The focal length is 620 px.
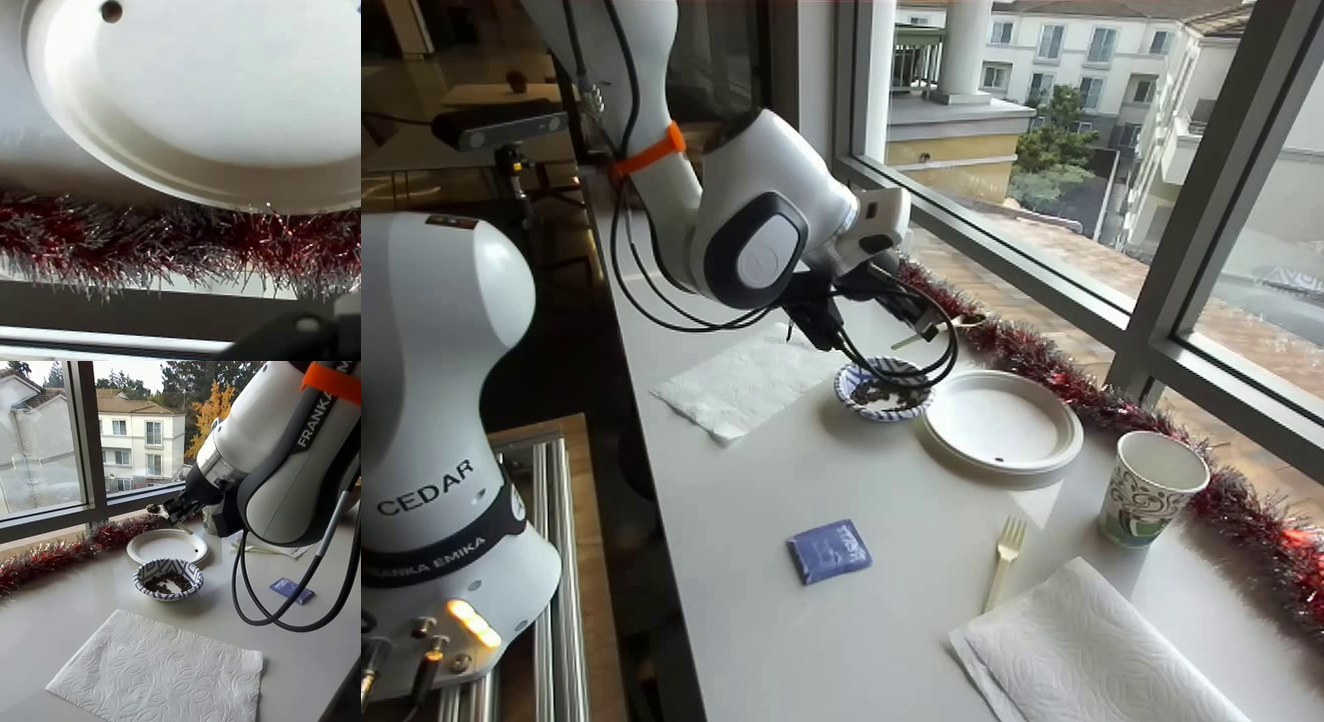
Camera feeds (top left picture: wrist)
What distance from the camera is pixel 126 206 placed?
0.483 meters

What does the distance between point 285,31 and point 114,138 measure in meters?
0.127

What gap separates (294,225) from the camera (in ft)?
1.365

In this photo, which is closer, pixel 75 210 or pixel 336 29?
pixel 336 29

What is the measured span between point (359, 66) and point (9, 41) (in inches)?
6.89

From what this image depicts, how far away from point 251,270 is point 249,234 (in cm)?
3.1

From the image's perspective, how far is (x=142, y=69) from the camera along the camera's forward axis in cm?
33.3

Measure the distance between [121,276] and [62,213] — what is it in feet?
0.204

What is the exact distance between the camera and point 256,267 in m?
0.442

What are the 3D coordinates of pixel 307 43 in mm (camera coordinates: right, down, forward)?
(60, -65, 293)

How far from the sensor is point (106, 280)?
19.05 inches

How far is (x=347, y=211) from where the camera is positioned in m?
0.400

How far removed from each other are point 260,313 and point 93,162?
9.17 inches

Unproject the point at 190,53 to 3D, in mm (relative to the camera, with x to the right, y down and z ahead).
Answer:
(6, -63, 316)

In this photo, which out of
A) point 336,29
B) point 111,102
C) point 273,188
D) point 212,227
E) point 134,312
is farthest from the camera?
point 134,312

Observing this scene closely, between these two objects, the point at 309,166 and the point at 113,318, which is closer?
the point at 309,166

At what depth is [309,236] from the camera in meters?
0.414

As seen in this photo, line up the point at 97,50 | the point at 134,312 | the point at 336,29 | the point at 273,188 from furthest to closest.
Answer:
the point at 134,312
the point at 273,188
the point at 97,50
the point at 336,29

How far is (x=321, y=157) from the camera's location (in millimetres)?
376

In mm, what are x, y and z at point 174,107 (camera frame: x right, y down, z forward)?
(-2, -41, 358)

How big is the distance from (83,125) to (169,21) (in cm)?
8.9

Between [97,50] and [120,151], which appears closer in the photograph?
[97,50]

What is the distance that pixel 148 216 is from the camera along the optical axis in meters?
0.473
